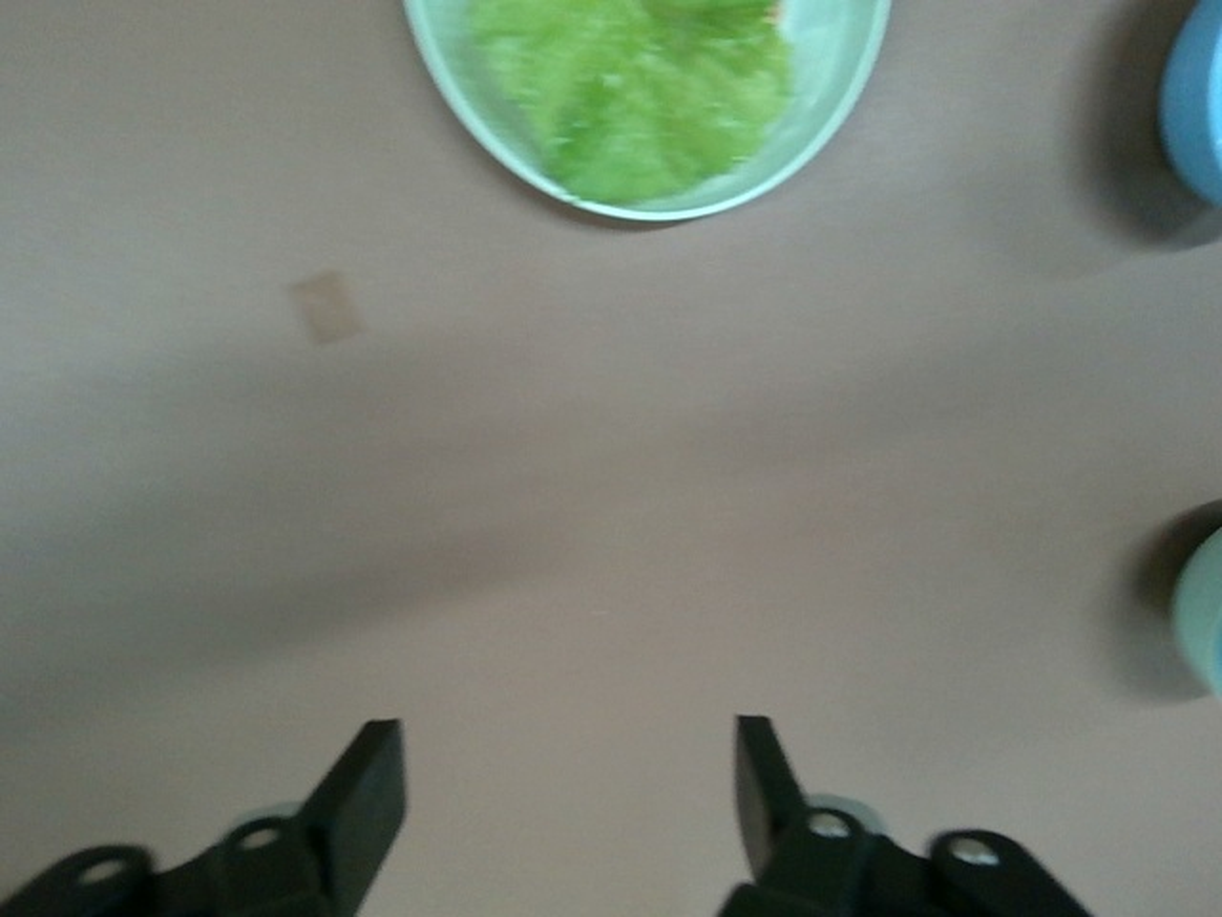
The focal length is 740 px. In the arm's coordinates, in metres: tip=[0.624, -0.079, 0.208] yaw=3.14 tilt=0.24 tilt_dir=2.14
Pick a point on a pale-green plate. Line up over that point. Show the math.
Pale-green plate: at (842, 79)
Spot straight below the gripper: (536, 469)
Gap right in the image ~ 0.142 m
Gap up in the image ~ 0.174 m
Image right, in the arm's axes = (cos(yaw), sin(yaw)) = (cos(3.14), sin(3.14)) = (-1.000, 0.002)
Image up, in the arm's axes = (-sin(yaw), cos(yaw)) = (-0.002, -1.000)
Move = gap right * image right + gap up * image up = 0.142 * (-1.000, 0.002) + 0.174 * (-0.002, -1.000) = (-0.142, -0.174) m
Goal = tip + move = (0.624, -0.079) + (-0.142, -0.174) = (0.482, -0.253) m
Length of the move = sqrt((-0.142)**2 + (-0.174)**2) = 0.225 m
Lined up already (within 0.02 m)? 0.225 >= 0.02, so no
